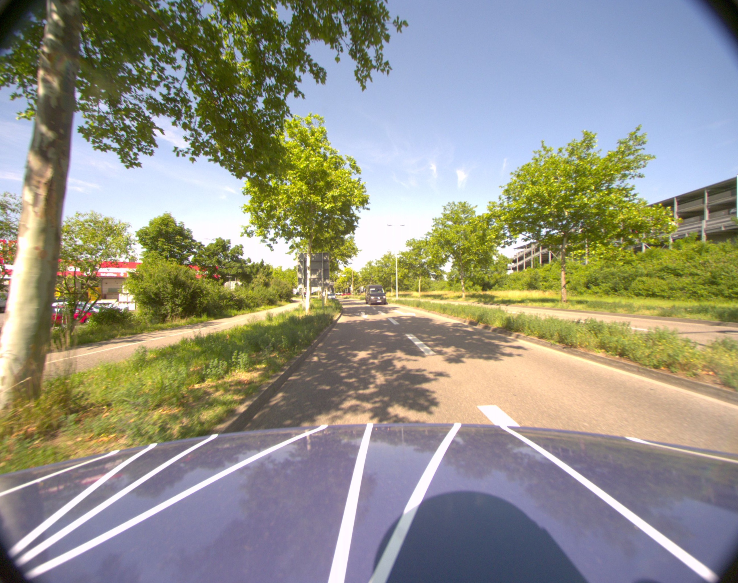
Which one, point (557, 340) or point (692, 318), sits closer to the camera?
point (557, 340)

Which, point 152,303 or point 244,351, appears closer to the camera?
point 244,351

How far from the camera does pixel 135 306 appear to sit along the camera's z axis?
54.6ft

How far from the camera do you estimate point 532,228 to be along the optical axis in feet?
62.3

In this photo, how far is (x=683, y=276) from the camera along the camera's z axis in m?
25.0

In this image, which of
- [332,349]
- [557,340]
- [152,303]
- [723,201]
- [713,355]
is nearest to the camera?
[713,355]

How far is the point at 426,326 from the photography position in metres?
11.9

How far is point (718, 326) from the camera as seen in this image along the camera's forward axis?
362 inches

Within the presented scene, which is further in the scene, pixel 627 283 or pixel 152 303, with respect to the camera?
pixel 627 283

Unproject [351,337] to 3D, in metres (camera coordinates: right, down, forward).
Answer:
(-0.72, 1.64, 9.91)

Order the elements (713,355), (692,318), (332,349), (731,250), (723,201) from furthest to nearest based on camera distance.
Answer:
1. (723,201)
2. (731,250)
3. (692,318)
4. (332,349)
5. (713,355)

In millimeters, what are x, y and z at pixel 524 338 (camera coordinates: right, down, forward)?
(4520, 1305, 7633)

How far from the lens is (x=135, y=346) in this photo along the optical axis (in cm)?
885

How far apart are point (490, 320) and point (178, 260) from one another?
27317mm

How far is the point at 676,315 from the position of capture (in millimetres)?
10711

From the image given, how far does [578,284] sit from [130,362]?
148 ft

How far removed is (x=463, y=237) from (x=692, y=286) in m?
19.7

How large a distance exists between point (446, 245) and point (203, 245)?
97.3 ft

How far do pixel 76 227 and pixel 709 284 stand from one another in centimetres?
4087

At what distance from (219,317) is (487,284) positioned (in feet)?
224

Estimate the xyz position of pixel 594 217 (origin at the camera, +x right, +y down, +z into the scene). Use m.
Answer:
(14.10, -4.82, 16.27)

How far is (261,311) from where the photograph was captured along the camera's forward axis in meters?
24.6

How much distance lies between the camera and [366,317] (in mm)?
17048
